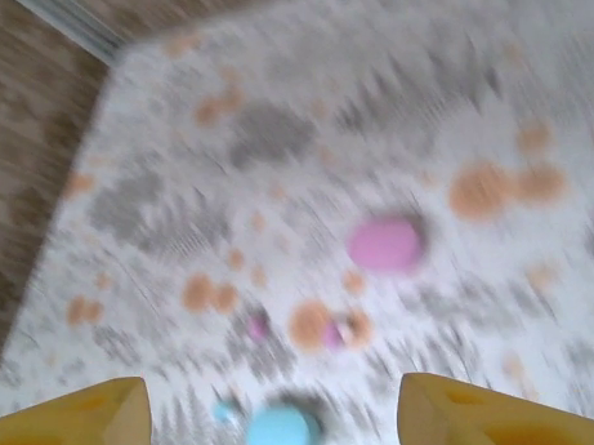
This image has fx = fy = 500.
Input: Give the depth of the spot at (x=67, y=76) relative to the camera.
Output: About 838 millimetres from the camera.
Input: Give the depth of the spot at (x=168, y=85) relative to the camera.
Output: About 708 millimetres from the camera.
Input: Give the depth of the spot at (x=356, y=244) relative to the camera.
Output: About 407 millimetres from the camera.
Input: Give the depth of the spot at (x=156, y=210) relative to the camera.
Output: About 613 millimetres from the camera.
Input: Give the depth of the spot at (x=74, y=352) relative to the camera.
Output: About 604 millimetres from the camera.
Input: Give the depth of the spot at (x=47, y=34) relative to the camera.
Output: About 804 millimetres from the camera.
